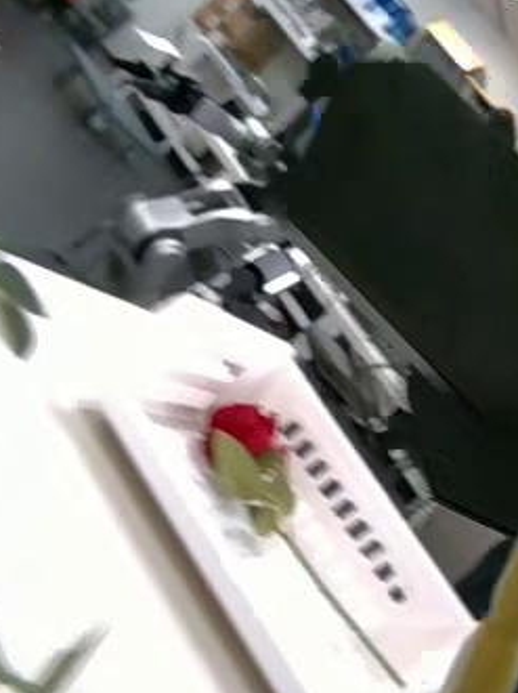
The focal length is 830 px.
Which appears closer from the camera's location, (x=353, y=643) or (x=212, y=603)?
(x=212, y=603)

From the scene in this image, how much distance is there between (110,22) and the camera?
7099 mm

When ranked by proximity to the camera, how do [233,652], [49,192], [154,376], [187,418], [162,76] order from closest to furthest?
[233,652], [154,376], [187,418], [162,76], [49,192]

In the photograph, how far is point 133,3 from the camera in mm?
7098

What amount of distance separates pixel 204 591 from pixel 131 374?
184mm

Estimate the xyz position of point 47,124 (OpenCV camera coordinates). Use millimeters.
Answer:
(-1092, -1152, 4482)

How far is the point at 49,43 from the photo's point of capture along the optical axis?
19.470ft

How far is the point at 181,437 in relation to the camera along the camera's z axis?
77.8 cm

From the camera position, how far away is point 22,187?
3531 millimetres

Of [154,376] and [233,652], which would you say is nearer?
[233,652]

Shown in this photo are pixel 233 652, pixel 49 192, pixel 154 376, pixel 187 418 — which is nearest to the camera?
pixel 233 652

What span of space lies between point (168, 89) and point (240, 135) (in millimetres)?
285

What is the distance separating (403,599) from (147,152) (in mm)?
5307

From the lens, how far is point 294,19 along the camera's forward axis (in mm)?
6880

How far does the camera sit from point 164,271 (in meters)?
2.207

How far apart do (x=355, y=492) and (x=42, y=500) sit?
374 millimetres

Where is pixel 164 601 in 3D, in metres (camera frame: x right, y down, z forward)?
(-0.064, 0.176, 0.568)

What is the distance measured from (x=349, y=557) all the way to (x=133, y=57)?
5.429 ft

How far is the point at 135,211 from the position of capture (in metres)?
2.163

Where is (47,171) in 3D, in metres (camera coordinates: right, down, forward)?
(-0.965, -0.805, 3.955)

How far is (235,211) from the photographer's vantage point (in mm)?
2242

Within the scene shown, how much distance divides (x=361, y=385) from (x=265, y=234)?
1465mm

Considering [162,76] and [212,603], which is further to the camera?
[162,76]
